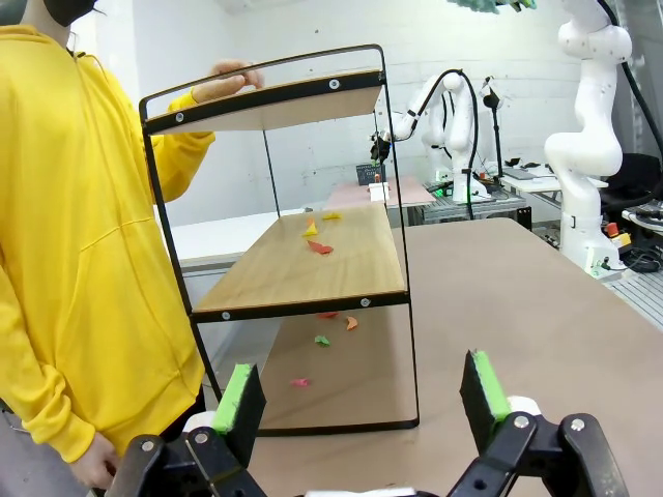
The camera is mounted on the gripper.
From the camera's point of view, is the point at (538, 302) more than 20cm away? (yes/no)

yes

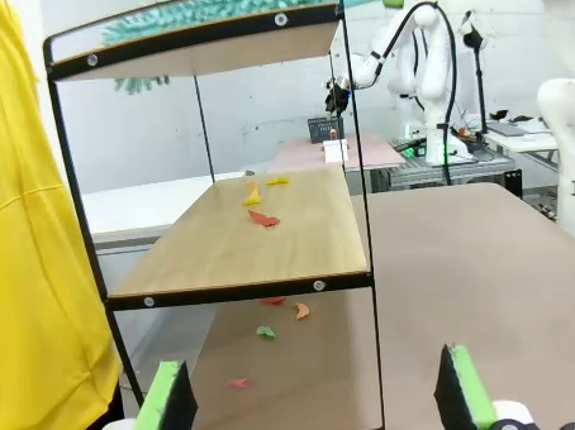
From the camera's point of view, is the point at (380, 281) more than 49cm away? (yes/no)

yes

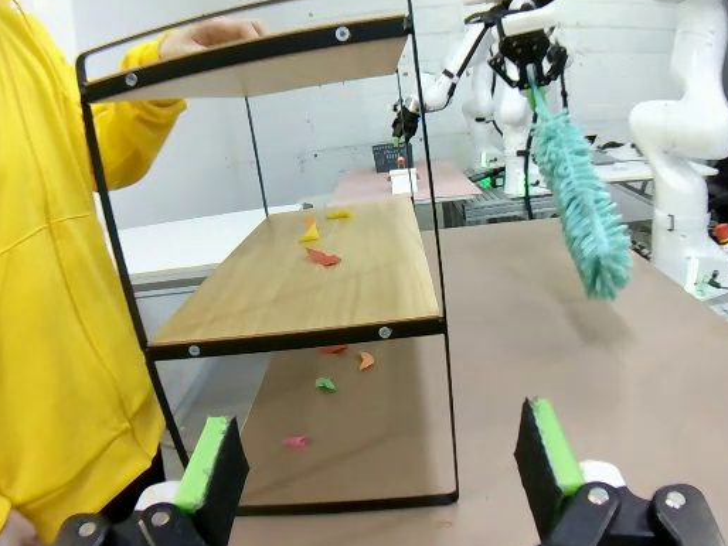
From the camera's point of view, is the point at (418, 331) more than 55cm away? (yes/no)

no

